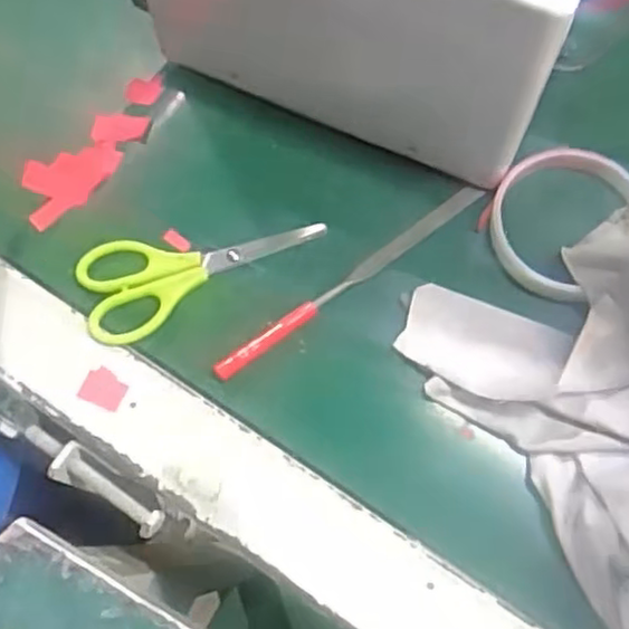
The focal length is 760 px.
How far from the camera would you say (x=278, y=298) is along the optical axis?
0.404 meters

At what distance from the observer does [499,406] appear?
37.0 cm

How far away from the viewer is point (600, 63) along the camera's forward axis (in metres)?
0.431

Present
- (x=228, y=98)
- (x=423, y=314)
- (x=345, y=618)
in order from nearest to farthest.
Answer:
(x=345, y=618) < (x=423, y=314) < (x=228, y=98)

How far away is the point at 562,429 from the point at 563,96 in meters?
0.208

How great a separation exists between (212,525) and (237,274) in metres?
0.129

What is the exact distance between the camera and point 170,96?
445mm

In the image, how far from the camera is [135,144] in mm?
433

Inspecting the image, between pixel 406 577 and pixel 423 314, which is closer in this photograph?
pixel 406 577

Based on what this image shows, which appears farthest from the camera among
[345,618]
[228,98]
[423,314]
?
[228,98]

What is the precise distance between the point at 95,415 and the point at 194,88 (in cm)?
19.5

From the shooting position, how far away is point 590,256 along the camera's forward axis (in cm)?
38.5

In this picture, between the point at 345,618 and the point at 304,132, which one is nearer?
the point at 345,618

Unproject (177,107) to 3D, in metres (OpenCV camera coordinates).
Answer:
(-0.080, -0.121, 0.445)

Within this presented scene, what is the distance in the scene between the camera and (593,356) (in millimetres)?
345

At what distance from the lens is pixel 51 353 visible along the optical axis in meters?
0.392

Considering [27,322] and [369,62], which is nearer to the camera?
[369,62]

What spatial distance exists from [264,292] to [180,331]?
4.8 centimetres

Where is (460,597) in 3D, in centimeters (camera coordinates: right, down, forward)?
(6.7, 12.8, 34.8)

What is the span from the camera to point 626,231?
0.379 metres

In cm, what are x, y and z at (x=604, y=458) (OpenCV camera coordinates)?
(13.3, 6.6, 34.5)

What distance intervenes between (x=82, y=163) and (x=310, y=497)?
22.9 cm

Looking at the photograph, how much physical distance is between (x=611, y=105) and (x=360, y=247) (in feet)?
0.595
